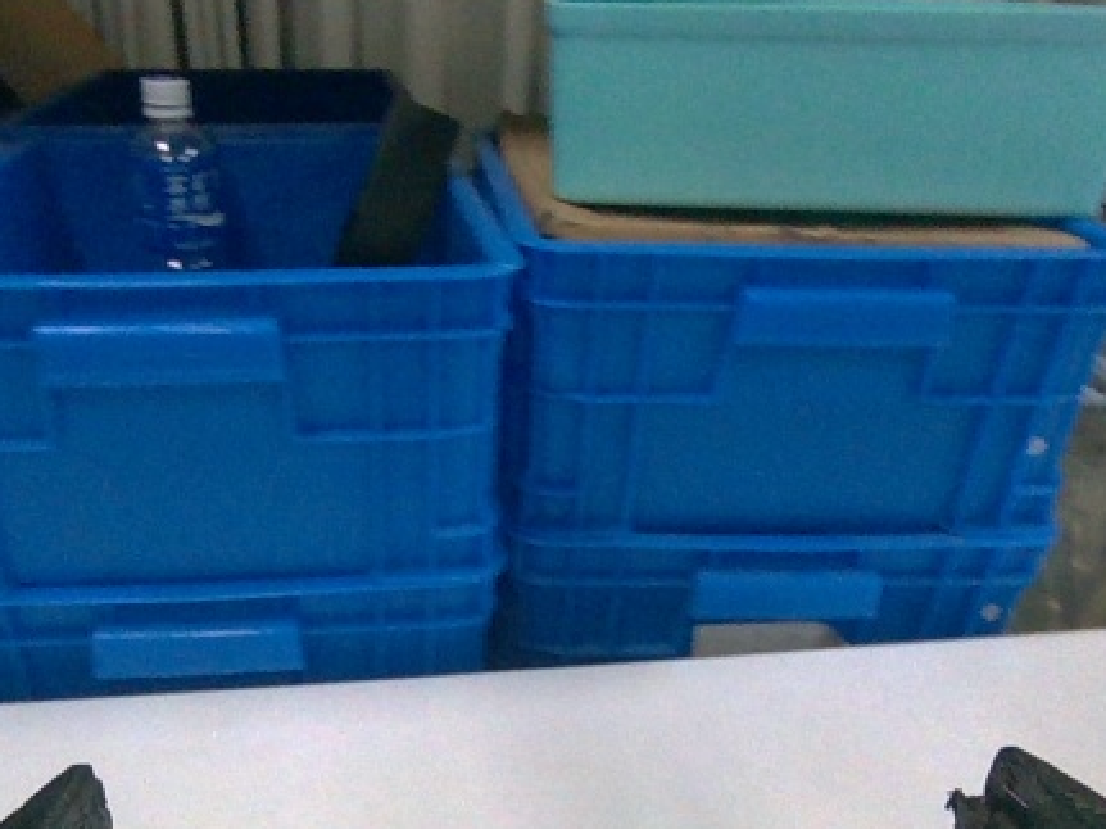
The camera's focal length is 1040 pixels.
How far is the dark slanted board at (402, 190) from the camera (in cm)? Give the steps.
Actual span ~ 4.5 cm
Opposite edges: (367, 177), (439, 204)
Span in pixels = sqrt((439 - 367)**2 + (204 - 177)**2) = 77 px
Depth = focal length * actual span / span in pixels = 1040 * 4.5 / 77 = 60.8 cm
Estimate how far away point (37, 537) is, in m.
0.492
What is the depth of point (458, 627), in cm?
54.3
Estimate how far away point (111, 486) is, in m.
0.481
